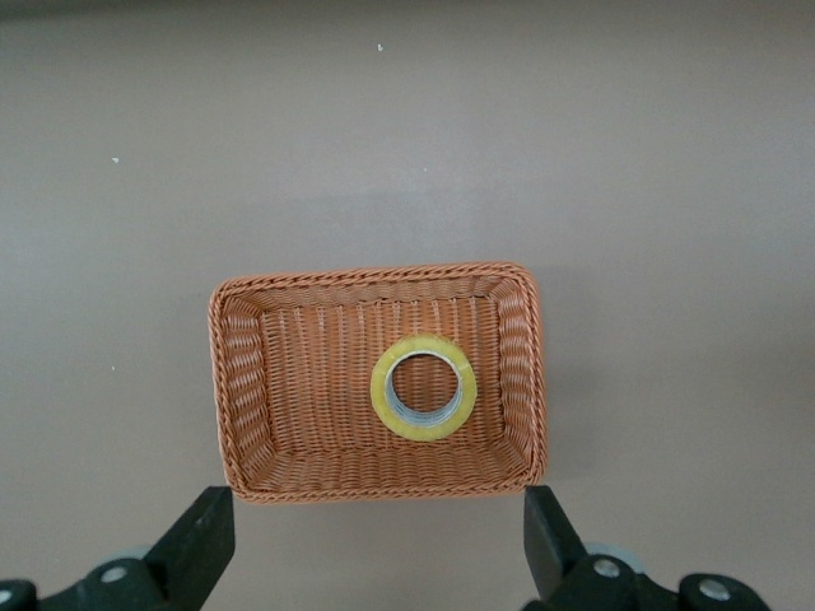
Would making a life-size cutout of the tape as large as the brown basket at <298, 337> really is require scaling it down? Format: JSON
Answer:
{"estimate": "no"}
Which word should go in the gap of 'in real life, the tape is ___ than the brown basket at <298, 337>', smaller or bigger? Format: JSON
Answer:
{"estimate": "smaller"}
